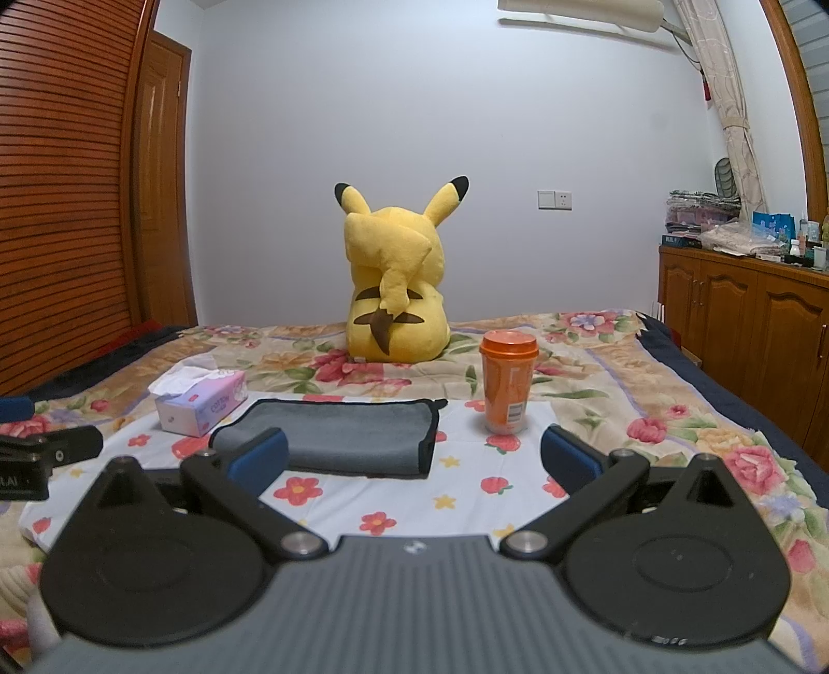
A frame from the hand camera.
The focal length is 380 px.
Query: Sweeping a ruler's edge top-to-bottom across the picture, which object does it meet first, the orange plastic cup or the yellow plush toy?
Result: The yellow plush toy.
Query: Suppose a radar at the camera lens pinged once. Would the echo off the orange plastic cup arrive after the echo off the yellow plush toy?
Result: No.
